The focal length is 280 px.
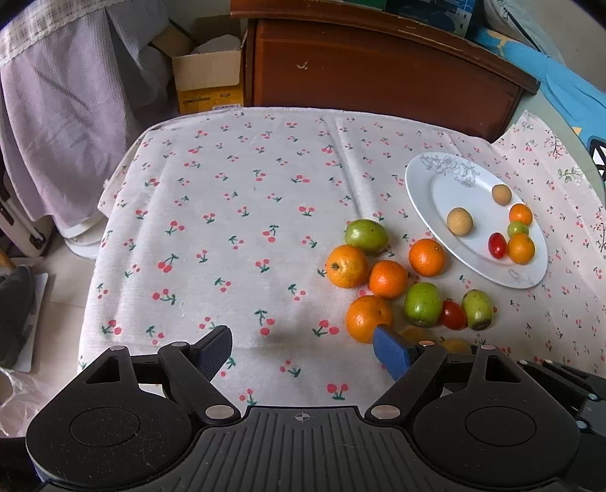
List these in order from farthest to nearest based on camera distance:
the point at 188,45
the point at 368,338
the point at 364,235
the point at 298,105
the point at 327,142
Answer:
the point at 188,45
the point at 298,105
the point at 327,142
the point at 364,235
the point at 368,338

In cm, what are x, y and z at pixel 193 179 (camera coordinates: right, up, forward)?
(-11.0, 8.2, 25.9)

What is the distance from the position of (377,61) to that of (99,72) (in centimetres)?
41.6

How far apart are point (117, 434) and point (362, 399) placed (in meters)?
0.150

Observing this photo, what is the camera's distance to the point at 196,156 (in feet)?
0.923

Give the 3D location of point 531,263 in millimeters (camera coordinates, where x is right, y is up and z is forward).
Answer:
(250, -2, 236)

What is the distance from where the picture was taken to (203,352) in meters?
0.108

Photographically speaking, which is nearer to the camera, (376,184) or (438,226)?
(438,226)

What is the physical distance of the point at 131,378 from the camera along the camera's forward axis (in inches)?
2.80

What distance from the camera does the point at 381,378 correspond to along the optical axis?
0.171m

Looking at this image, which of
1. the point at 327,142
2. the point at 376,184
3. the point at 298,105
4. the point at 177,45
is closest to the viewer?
the point at 376,184

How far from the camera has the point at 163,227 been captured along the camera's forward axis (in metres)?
0.220

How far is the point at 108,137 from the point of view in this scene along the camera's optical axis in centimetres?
36.6

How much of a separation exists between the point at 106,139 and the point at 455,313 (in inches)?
21.61

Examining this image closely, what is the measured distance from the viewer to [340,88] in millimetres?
338

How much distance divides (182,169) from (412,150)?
0.285 metres

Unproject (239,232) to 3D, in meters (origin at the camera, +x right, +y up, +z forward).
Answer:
(-0.053, 0.024, 0.228)

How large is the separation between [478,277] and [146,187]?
334mm

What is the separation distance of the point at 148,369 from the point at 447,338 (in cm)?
19.6

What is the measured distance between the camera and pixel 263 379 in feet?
0.536

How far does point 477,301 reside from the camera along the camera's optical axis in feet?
0.617

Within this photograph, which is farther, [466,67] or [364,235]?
[466,67]

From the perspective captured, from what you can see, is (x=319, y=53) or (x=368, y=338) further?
(x=319, y=53)
